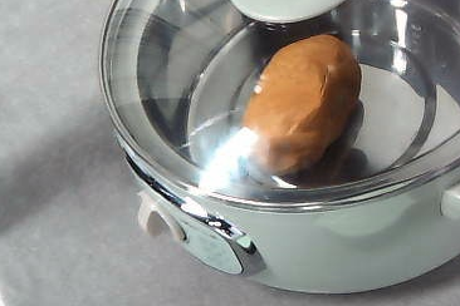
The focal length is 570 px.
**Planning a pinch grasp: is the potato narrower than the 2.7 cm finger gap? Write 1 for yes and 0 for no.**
0

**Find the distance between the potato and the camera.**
Roughly 32.0 cm

